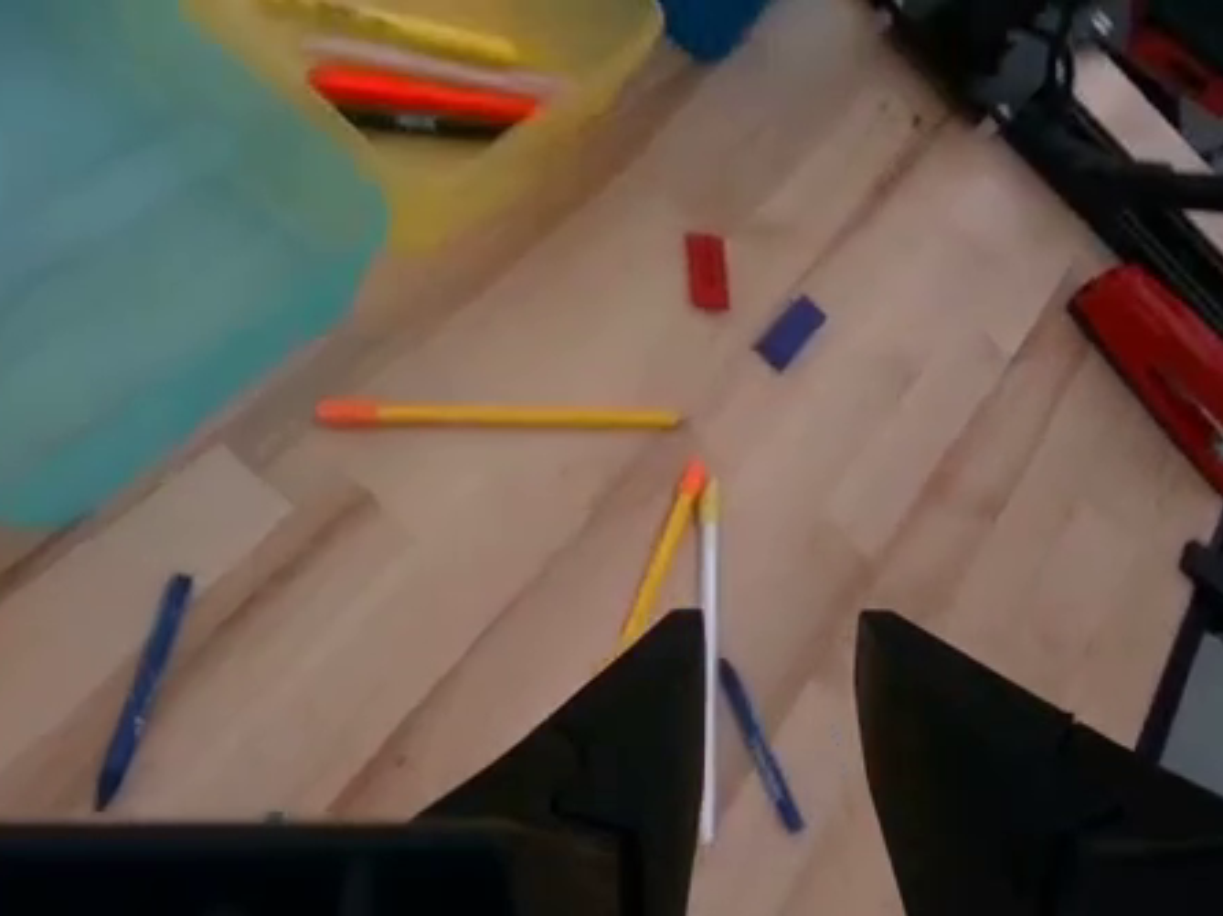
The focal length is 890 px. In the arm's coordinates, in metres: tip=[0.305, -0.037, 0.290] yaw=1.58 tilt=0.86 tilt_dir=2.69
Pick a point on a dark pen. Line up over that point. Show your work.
Dark pen: pixel (135, 714)
Going straight down, the gripper lands at: (397, 808)
Gap right in the picture: about -0.097 m
Gap up in the picture: about 0.029 m
Picture right, in the arm's axes = (cos(yaw), sin(yaw)) = (cos(1.58), sin(1.58)) = (-0.009, 1.000)
Picture up, in the arm's axes = (-sin(yaw), cos(yaw)) = (-1.000, -0.009)
Move = gap right * picture right + gap up * picture up = -0.097 * (-0.009, 1.000) + 0.029 * (-1.000, -0.009) = (-0.028, -0.097) m
Goal = tip + move = (0.305, -0.037) + (-0.028, -0.097) = (0.277, -0.134) m
Distance to move = sqrt((-0.028)^2 + (-0.097)^2) = 0.101 m
Lined up already (within 0.02 m)? 0.101 >= 0.02, so no
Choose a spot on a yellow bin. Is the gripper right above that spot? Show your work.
Yellow bin: pixel (451, 179)
Going straight down, the gripper lands at: (397, 808)
Gap right in the picture: about -0.020 m (as if seen from straight overhead; perspective puts the point's pixel right of the landing spot)
Gap up in the picture: about 0.270 m
Picture right, in the arm's axes = (cos(yaw), sin(yaw)) = (cos(1.58), sin(1.58)) = (-0.009, 1.000)
Picture up, in the arm's axes = (-sin(yaw), cos(yaw)) = (-1.000, -0.009)
Move = gap right * picture right + gap up * picture up = -0.020 * (-0.009, 1.000) + 0.270 * (-1.000, -0.009) = (-0.270, -0.022) m
Goal = tip + move = (0.305, -0.037) + (-0.270, -0.022) = (0.035, -0.059) m
Distance to move = sqrt((-0.270)^2 + (-0.022)^2) = 0.271 m
Lined up (within 0.02 m)? 0.271 >= 0.02, so no
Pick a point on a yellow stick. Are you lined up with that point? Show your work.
Yellow stick: pixel (341, 412)
Going straight down, the gripper lands at: (397, 808)
Gap right in the picture: about -0.047 m
Gap up in the picture: about 0.161 m
Picture right, in the arm's axes = (cos(yaw), sin(yaw)) = (cos(1.58), sin(1.58)) = (-0.009, 1.000)
Picture up, in the arm's axes = (-sin(yaw), cos(yaw)) = (-1.000, -0.009)
Move = gap right * picture right + gap up * picture up = -0.047 * (-0.009, 1.000) + 0.161 * (-1.000, -0.009) = (-0.161, -0.048) m
Goal = tip + move = (0.305, -0.037) + (-0.161, -0.048) = (0.144, -0.085) m
Distance to move = sqrt((-0.161)^2 + (-0.048)^2) = 0.168 m
Lined up (within 0.02 m)? 0.168 >= 0.02, so no
